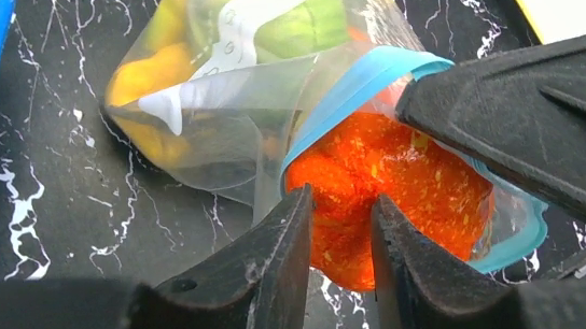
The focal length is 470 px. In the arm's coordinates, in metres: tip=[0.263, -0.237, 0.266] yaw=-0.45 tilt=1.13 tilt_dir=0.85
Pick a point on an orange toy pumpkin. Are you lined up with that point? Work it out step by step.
Orange toy pumpkin: at (375, 157)
Spot straight below the gripper: (339, 203)
Error right in the picture ≈ 0.006 m
Error up in the picture ≈ 0.014 m
Picture right, in the arm's axes = (cos(yaw), sin(yaw)) = (cos(-0.45), sin(-0.45)) = (0.900, -0.435)
Picture up, in the arm's axes = (-sin(yaw), cos(yaw)) = (0.435, 0.900)
Move = error right × picture right + error up × picture up = 0.006 × (0.900, -0.435) + 0.014 × (0.435, 0.900) = (0.011, 0.010) m
Target = tip + move = (0.263, -0.237) + (0.011, 0.010) = (0.274, -0.227) m
Distance to move = √(0.011² + 0.010²) = 0.015 m
Lined up (within 0.02 m)? 0.015 < 0.02, so yes
